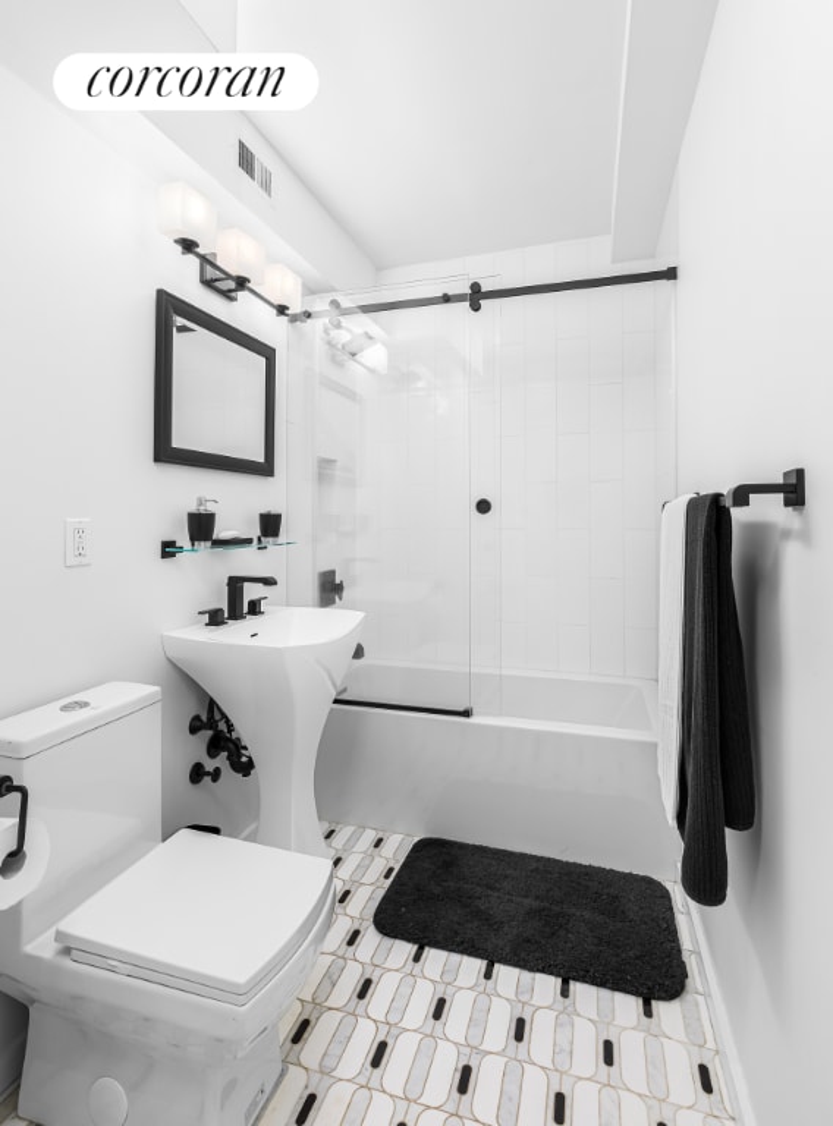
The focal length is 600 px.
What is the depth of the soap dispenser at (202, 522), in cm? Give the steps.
Endpoints: (203, 497), (199, 547)
Real size: about 15.8 cm
Apparent size = sqrt((203 - 199)^2 + (547 - 497)^2) = 50 px
Distance from the camera = focal length * real size / apparent size = 600 * 15.8 / 50 = 189.6 cm
